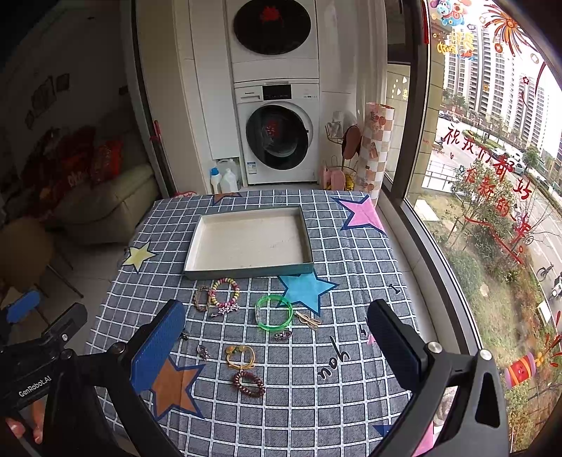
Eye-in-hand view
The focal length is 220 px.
the point at (338, 351) depth value ... 34.1 cm
farther from viewpoint the point at (224, 83) vs the point at (383, 278) ... the point at (224, 83)
depth reading for the point at (337, 171) ... 144.9 cm
